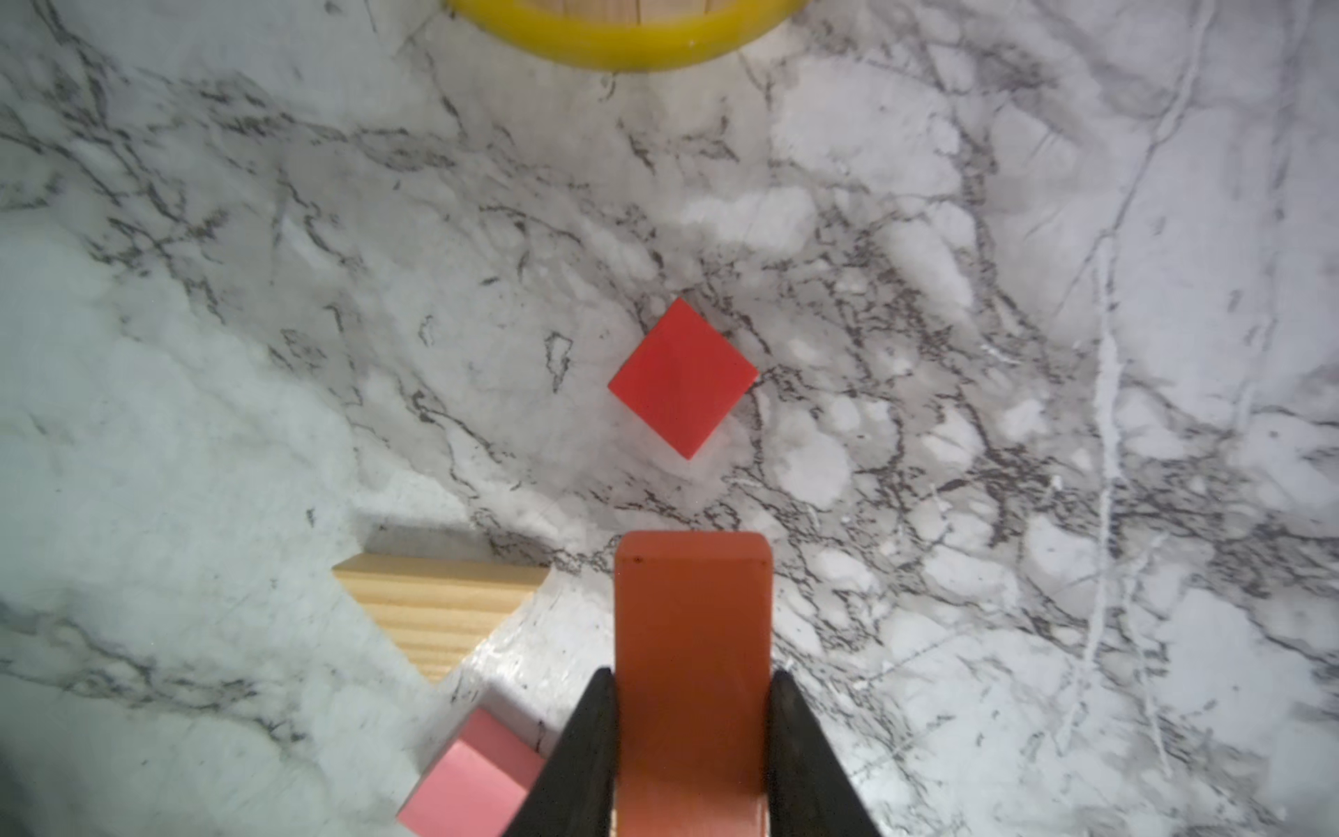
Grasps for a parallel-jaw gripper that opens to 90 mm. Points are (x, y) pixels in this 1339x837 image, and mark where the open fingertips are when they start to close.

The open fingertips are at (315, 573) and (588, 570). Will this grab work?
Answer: Yes

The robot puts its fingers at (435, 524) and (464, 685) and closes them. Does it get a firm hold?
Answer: Yes

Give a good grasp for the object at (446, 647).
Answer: [[412, 687], [497, 510]]

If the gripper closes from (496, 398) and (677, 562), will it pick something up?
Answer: No

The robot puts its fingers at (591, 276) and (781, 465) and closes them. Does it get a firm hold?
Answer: Yes

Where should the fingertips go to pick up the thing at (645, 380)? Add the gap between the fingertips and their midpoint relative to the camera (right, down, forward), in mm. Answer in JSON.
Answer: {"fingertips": [[612, 317], [748, 442]], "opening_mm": 52, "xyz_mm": [-2, -13, 138]}

